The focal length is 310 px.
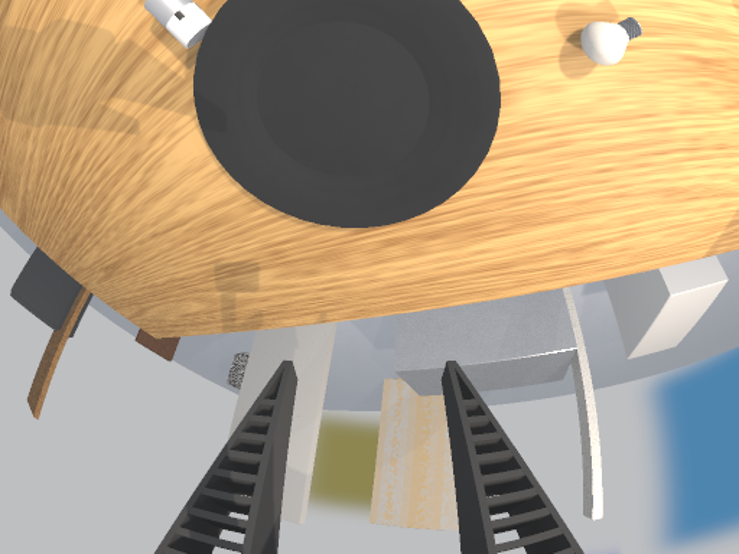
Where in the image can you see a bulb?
(608, 39)

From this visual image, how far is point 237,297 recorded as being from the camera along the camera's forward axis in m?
0.440

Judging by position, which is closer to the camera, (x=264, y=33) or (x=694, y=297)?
(x=264, y=33)

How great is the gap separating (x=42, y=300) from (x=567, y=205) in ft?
7.999

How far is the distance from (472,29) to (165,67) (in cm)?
22.5

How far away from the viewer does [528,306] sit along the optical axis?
1.241 meters

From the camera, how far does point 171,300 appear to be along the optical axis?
0.484m

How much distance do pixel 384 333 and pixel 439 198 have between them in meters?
2.178

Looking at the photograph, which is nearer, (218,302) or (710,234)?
(710,234)

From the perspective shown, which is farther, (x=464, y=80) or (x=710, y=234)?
(x=710, y=234)

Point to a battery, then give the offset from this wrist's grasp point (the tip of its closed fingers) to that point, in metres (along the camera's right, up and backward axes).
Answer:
(181,19), offset (-0.120, 0.204, 0.005)

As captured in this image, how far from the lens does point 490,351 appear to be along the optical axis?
3.960 ft

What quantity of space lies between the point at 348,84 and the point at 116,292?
623 mm

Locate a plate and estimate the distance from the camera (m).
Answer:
[348, 104], 0.196 m

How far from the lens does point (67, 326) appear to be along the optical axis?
3.888ft

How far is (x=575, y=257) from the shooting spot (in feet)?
0.966

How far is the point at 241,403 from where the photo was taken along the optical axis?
4.325 feet

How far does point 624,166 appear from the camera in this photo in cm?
19.5

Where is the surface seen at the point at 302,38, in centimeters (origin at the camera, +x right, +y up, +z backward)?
(-4.3, 15.4, -15.7)

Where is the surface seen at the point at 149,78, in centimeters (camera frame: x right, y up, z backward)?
(-18.2, 16.4, -17.5)
